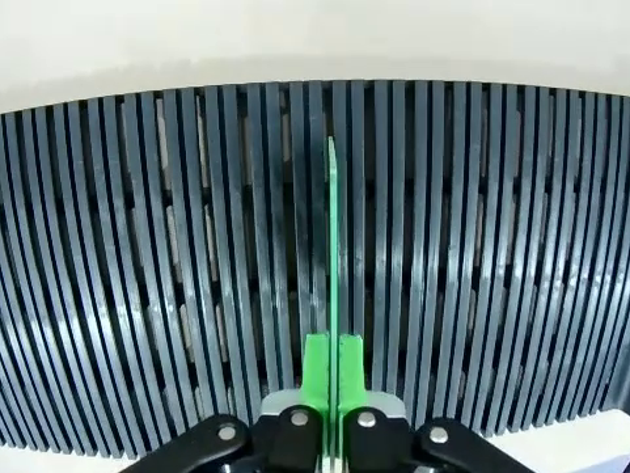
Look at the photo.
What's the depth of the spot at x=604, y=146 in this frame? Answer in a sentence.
The z-distance from the camera to the spot at x=604, y=146 is 0.183 metres.
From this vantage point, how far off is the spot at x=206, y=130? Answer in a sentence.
Looking through the camera, the spot at x=206, y=130 is about 0.174 metres away.
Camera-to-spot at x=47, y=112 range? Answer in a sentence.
From where the picture was taken, the spot at x=47, y=112 is about 0.165 metres away.
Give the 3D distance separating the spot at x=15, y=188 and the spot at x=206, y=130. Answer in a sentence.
The 3D distance between the spot at x=15, y=188 and the spot at x=206, y=130 comes to 0.088 metres.
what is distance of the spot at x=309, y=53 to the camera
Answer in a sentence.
Seen from the camera, the spot at x=309, y=53 lies at a depth of 0.185 metres.
